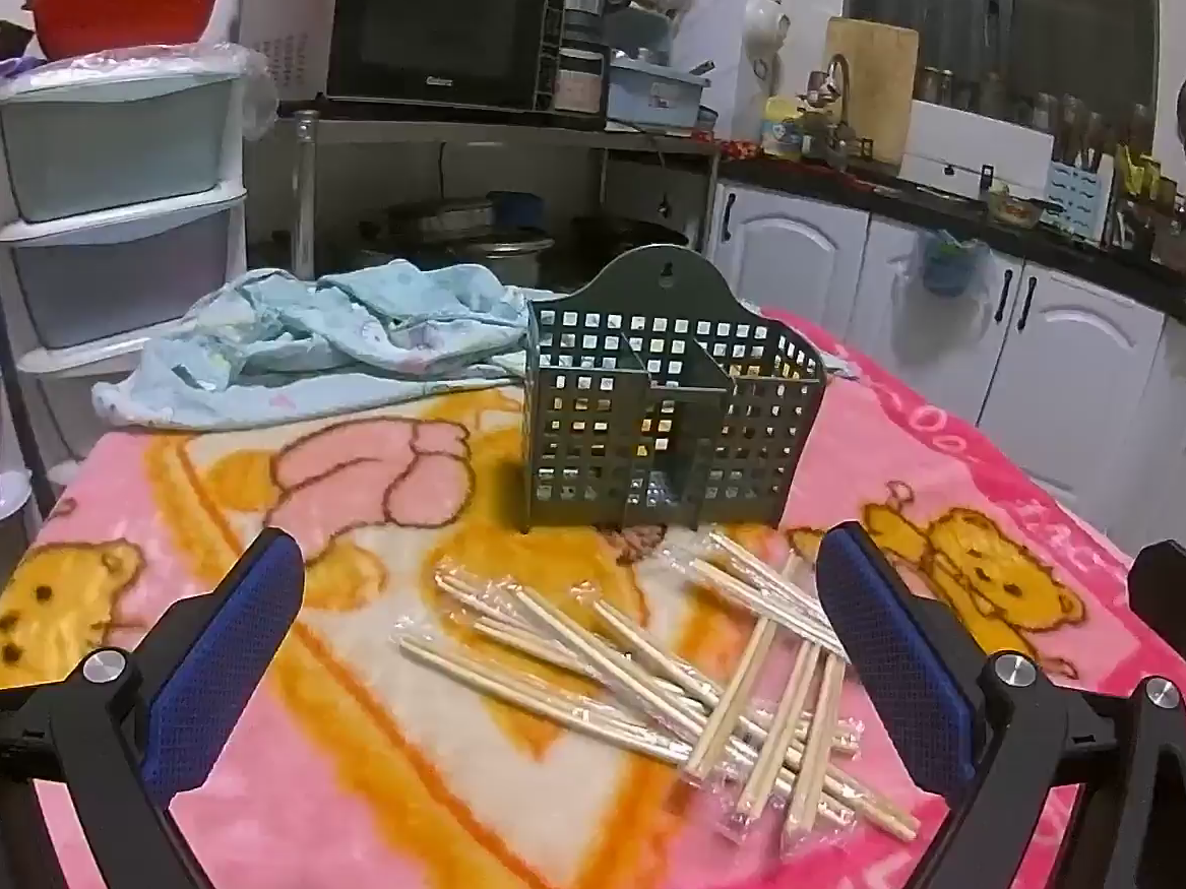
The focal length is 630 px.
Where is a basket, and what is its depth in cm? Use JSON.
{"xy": [672, 405], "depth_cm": 35.6}
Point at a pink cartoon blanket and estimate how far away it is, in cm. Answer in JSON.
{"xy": [429, 855], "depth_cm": 17.5}
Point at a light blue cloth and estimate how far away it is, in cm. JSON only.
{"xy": [265, 351], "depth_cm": 47.7}
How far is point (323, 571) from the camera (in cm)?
31.5
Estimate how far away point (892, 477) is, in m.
0.451
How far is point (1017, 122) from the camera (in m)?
1.456
